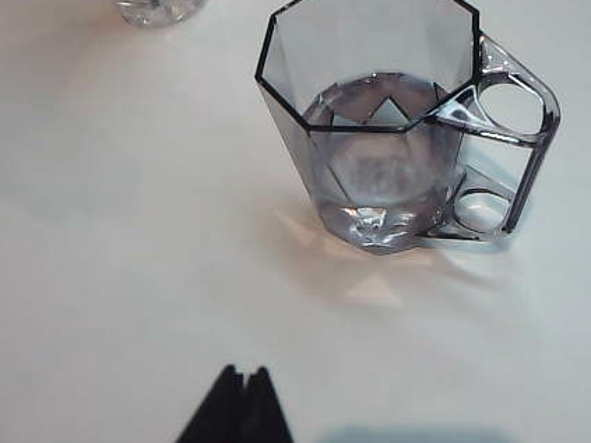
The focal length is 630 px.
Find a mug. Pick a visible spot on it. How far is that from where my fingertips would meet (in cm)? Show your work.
Where the fingertips would meet: at (249, 395), depth ≈ 9.6 cm
Mug: at (379, 64), depth ≈ 27.4 cm
Forward = object depth − fingertip depth = 27.4 − 9.6 = 17.8 cm
Right of the fingertips ≈ 4.0 cm
Down from the fingertips ≈ -7.3 cm
Total distance = √(forward² + right² + down²) = √(17.8² + 4.0² + (-7.3)²) = 19.7 cm
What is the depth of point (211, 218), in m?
0.309
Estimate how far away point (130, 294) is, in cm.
29.3
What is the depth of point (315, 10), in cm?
24.5
